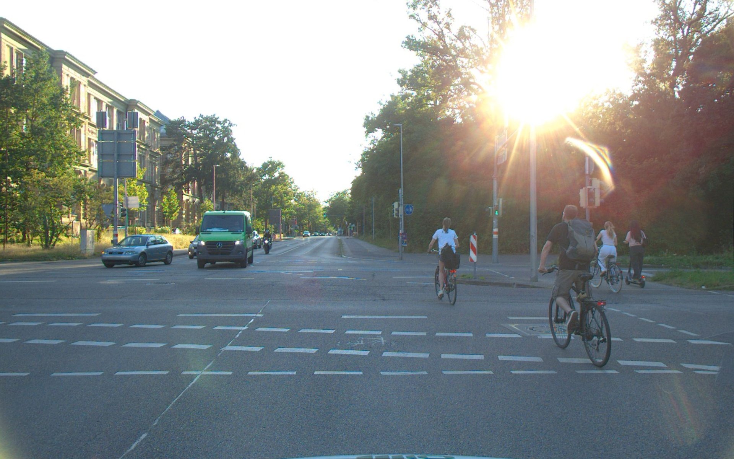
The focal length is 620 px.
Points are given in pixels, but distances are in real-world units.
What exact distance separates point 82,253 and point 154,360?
103 ft

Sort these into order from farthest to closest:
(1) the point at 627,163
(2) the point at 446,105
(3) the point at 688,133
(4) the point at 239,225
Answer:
1. (1) the point at 627,163
2. (2) the point at 446,105
3. (3) the point at 688,133
4. (4) the point at 239,225

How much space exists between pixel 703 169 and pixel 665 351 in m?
27.8

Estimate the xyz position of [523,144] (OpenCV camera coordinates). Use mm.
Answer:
(9024, -4665, 37057)

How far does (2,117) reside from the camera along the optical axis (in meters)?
37.6

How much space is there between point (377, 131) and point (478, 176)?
50.0 feet

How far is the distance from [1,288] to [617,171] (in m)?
31.7

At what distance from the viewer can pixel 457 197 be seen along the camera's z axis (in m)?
39.9

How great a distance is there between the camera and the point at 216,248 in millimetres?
24840

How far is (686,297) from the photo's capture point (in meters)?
14.5

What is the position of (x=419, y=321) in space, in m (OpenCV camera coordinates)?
(0.79, 1.56, 10.63)

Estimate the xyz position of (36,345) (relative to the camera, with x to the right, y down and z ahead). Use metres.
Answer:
(-4.60, 1.55, 8.42)

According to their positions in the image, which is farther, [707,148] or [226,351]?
[707,148]

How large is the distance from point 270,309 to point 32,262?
83.5 feet

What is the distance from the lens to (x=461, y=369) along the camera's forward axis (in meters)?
6.96

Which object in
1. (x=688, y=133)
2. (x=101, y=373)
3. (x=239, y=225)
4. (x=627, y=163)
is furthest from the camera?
(x=627, y=163)

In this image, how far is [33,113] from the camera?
40.4 metres

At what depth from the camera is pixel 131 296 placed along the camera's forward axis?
1466 cm

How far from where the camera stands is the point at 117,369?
687cm

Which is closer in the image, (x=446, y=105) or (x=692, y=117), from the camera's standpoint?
(x=692, y=117)

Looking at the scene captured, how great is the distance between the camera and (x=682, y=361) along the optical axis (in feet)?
24.4

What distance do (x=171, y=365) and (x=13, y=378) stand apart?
1579 millimetres

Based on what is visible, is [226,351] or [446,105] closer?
[226,351]
